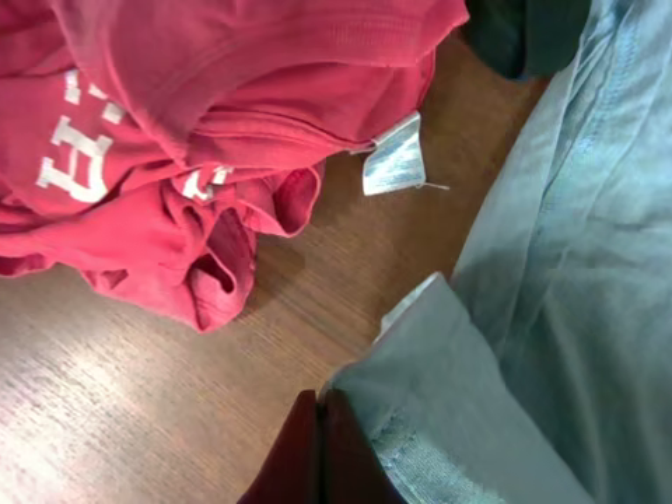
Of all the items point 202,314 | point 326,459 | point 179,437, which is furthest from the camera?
point 179,437

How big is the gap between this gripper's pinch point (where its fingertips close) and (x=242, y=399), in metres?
0.176

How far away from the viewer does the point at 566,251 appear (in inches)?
8.58

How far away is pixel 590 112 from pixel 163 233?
204 millimetres

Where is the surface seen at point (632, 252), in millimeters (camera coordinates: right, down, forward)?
(137, 0, 212)

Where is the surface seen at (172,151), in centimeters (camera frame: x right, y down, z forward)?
(-6.5, -4.0, 18.0)

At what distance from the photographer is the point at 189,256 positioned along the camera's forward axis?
21.9 centimetres

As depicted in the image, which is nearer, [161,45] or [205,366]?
[161,45]

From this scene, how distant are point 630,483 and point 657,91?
0.181 metres

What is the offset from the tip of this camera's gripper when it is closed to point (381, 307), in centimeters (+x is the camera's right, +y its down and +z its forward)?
(2.7, -0.5, 14.3)

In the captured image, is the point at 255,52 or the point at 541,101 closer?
the point at 255,52

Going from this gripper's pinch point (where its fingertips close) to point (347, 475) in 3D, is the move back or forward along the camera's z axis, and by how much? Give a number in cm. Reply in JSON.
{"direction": "back", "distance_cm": 3.4}

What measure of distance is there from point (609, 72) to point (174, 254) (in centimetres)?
21.7

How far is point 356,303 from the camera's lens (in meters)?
0.241

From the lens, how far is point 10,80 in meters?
0.227

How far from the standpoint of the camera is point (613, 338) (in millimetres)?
214

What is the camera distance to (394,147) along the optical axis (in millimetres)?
226

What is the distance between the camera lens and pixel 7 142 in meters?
0.226

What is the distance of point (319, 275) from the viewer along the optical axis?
24.6 centimetres

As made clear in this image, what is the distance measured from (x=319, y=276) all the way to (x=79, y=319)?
159mm

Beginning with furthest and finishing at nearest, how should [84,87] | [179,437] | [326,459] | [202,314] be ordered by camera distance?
1. [179,437]
2. [202,314]
3. [84,87]
4. [326,459]

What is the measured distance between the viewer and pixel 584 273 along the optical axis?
0.216 meters

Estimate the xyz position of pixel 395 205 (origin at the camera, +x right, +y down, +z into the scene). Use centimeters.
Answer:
(3.1, -2.4, 23.6)

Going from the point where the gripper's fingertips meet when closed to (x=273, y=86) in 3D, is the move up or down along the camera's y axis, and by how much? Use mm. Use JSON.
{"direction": "up", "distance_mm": 105}

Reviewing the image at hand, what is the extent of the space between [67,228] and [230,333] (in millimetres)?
100

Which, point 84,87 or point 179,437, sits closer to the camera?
point 84,87

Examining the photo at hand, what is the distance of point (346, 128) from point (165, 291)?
0.416 feet
